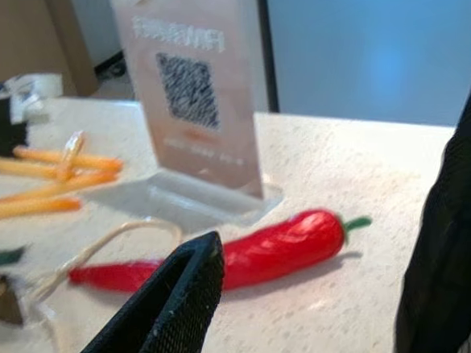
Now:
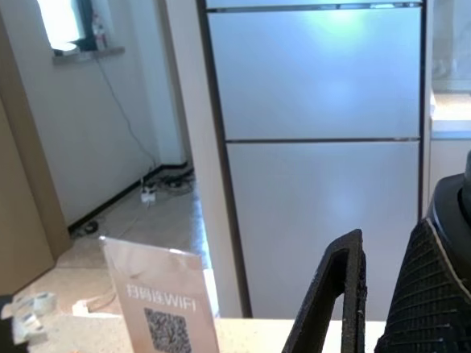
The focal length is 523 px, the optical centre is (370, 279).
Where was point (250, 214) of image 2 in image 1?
[288, 52]
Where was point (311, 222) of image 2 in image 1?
[354, 65]
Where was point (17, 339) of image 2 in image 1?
[15, 118]
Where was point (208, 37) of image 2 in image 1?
out of view
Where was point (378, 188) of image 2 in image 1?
[433, 27]
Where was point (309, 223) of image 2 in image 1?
[352, 66]
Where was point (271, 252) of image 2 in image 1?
[309, 98]
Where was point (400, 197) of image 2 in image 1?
[457, 40]
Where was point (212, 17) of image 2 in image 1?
out of view
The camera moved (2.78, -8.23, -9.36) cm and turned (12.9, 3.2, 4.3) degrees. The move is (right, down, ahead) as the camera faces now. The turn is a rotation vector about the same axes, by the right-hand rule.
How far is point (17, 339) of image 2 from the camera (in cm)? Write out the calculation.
Same point in image 1: (15, 118)
Lens distortion: too large to triangulate
Estimated depth ≈ 57.8 cm
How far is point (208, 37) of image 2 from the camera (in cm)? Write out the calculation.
Same point in image 1: out of view, so can't triangulate
Estimated depth ≈ 156.0 cm
